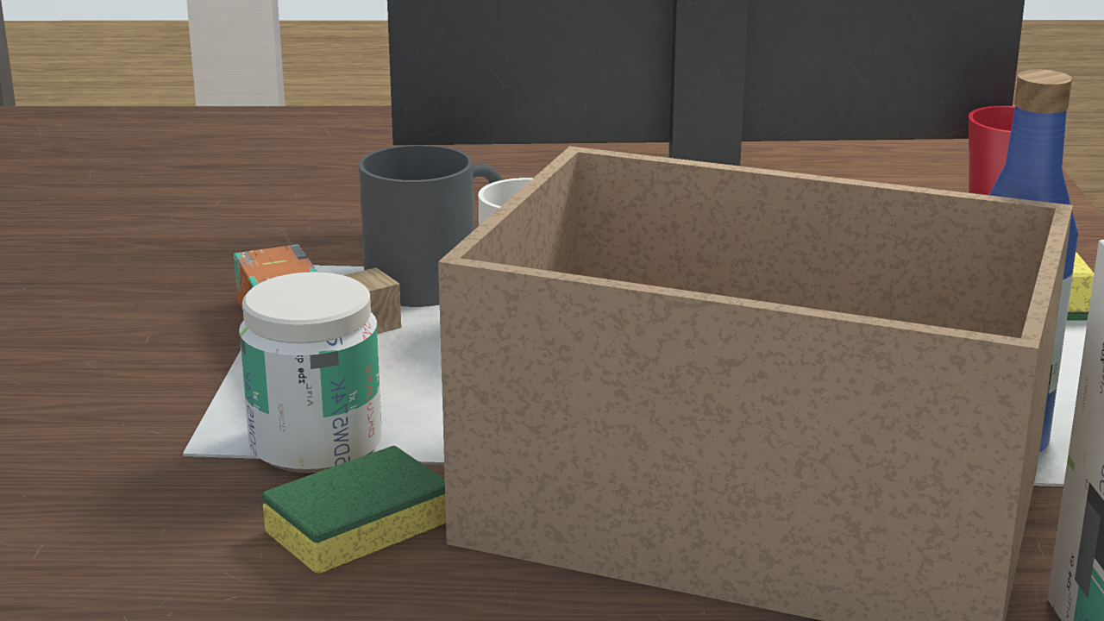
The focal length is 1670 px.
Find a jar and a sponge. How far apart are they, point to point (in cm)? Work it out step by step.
Jar: pixel (310, 371), depth ≈ 96.6 cm
Sponge: pixel (354, 508), depth ≈ 91.5 cm
Gap across the image ≈ 8.0 cm
Depth gap = 96.6 − 91.5 = 5.1 cm
Distance = √(gap across the image² + depth gap²) = √(8.0² + 5.1²) = 9.5 cm
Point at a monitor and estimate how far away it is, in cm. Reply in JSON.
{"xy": [696, 71], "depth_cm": 129.8}
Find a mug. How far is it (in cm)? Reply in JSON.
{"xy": [417, 213], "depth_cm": 119.4}
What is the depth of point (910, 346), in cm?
78.4
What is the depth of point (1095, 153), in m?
4.310
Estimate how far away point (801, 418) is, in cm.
81.9
